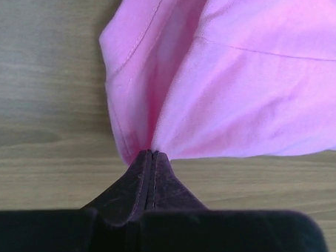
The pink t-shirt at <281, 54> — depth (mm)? 164 mm
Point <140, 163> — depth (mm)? 122 mm
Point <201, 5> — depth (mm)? 141 mm
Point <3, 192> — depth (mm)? 169 mm
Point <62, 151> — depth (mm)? 166 mm
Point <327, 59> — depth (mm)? 175 mm
